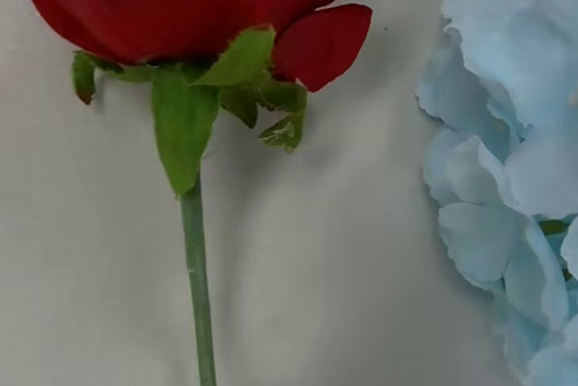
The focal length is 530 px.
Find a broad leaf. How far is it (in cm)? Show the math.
Location: (183, 121)
Edges: (185, 75), (185, 191)
Size in the image = 191 − 75 = 116 px
Real size ≈ 2.7 cm
Depth = focal length × real size ÷ size in the image = 530 × 2.7 ÷ 116 = 12.3 cm
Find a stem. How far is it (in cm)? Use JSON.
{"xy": [192, 206], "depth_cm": 15.3}
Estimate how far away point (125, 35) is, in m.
0.10
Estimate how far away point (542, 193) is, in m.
0.11
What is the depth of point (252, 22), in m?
0.10
